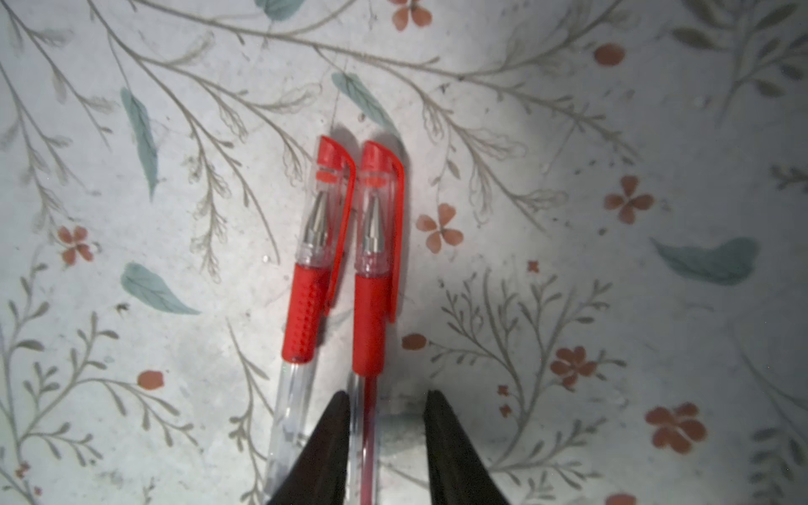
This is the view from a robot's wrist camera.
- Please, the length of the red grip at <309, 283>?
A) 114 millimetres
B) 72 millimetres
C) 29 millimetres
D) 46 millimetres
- C
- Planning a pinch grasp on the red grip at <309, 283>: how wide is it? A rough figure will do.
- 10 millimetres.
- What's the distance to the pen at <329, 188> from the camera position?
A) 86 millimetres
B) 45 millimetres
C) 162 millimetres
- A
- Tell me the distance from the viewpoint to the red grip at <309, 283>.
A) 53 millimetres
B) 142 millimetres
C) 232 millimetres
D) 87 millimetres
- D
